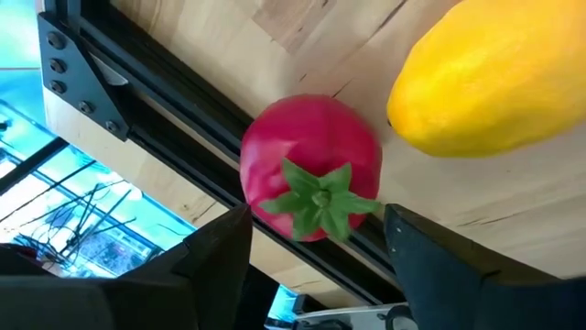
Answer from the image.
Holding the yellow lemon in place, does the gripper have to shift left to align with it horizontally?
Answer:
No.
Say whether the red strawberry at (x=311, y=179) is within 25 millimeters of the line the gripper points along.
Answer:
Yes.
Direction in the image for moving the red strawberry at (x=311, y=179) to the yellow lemon? Answer up or down.
Answer:
up
